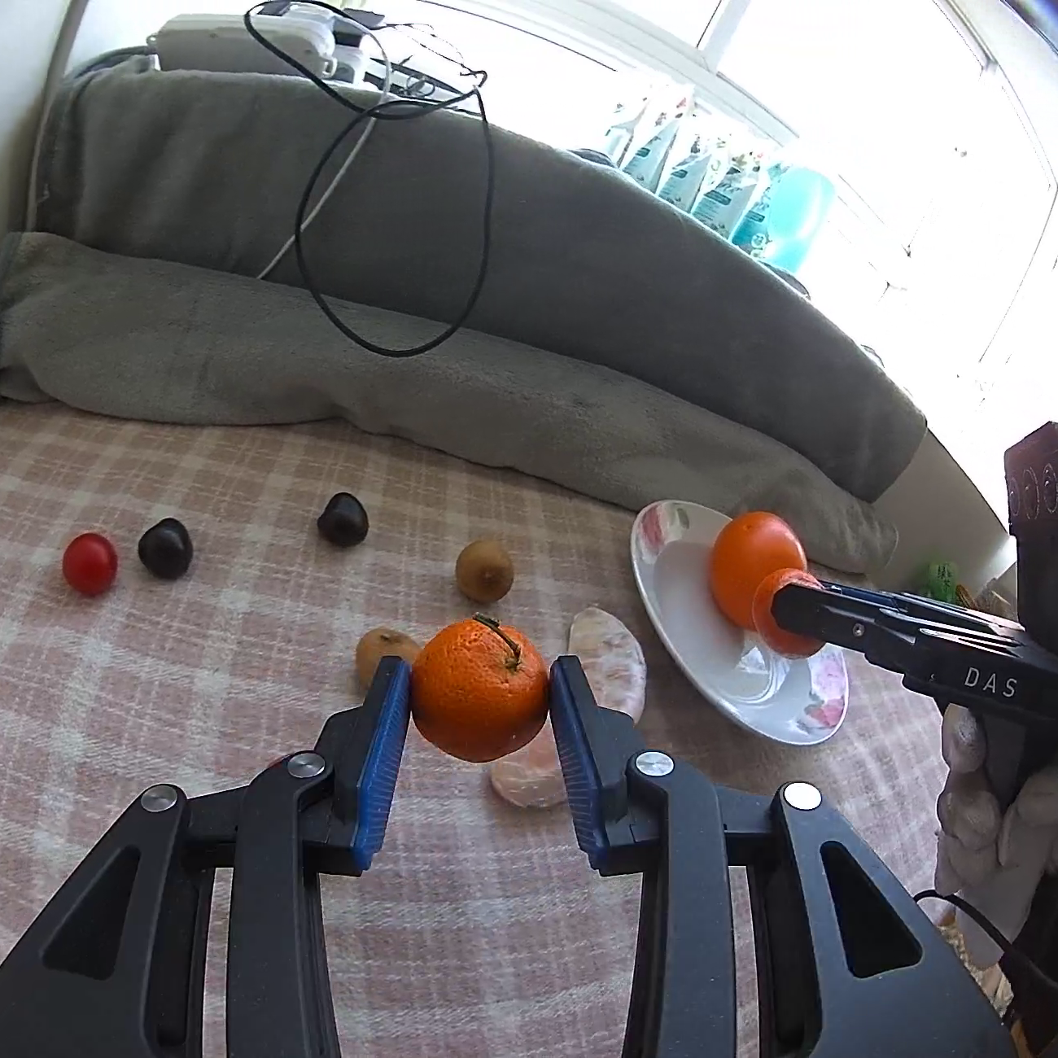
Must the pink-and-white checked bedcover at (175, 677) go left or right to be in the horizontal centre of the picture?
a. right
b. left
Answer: a
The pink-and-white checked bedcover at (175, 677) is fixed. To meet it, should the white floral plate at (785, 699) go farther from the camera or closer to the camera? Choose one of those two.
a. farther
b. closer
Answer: b
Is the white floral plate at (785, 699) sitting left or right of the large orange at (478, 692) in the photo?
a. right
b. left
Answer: a
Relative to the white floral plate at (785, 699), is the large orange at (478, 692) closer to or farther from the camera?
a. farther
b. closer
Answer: b
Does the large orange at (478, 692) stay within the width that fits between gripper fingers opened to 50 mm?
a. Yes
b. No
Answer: a
